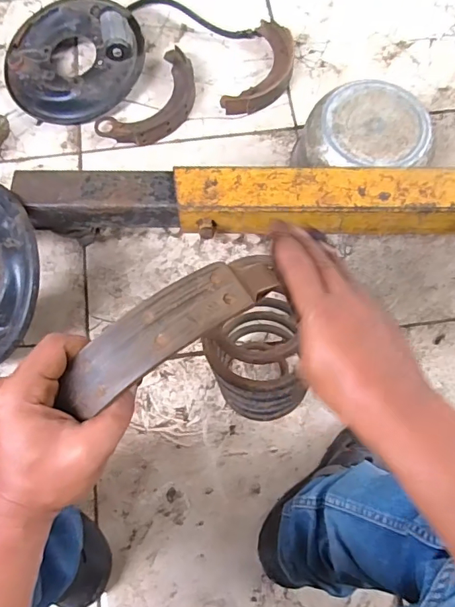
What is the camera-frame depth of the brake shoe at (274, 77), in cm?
90.8
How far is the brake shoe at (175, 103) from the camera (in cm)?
89.1
